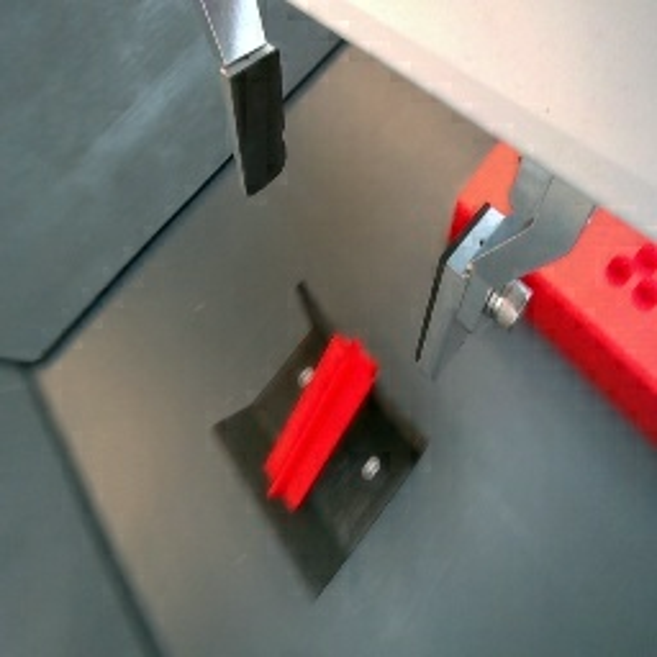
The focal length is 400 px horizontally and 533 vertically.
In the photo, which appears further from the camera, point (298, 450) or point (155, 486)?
point (155, 486)

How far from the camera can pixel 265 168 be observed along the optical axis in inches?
6.30

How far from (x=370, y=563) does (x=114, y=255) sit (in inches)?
12.39

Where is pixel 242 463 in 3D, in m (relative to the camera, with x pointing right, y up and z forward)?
(-0.059, -0.075, 0.298)

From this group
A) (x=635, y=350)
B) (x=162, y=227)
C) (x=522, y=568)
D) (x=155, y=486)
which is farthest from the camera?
(x=162, y=227)

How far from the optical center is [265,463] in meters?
0.31

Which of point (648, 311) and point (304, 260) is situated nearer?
point (648, 311)

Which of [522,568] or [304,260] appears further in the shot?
[304,260]

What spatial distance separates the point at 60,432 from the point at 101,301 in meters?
0.10

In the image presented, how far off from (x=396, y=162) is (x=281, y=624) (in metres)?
0.32

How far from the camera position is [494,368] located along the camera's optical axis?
32.3 centimetres

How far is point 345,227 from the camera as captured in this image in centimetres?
37.5

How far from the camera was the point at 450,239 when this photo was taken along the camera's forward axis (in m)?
0.35

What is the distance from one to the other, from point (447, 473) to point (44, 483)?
331 mm

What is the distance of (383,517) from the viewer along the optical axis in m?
0.31

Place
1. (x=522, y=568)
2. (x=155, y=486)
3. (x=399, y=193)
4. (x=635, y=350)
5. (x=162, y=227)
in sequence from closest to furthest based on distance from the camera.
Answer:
(x=635, y=350) < (x=522, y=568) < (x=155, y=486) < (x=399, y=193) < (x=162, y=227)

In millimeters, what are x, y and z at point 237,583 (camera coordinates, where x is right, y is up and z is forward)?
(-65, -149, 310)

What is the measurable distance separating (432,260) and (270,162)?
0.747 feet

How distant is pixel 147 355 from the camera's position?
371 mm

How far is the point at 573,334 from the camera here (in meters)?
0.29

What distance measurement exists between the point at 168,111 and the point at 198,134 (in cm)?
3.1

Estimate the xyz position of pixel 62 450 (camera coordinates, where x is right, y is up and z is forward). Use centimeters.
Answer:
(-23.2, -8.2, 35.7)

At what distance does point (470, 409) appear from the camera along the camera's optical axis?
0.32 meters
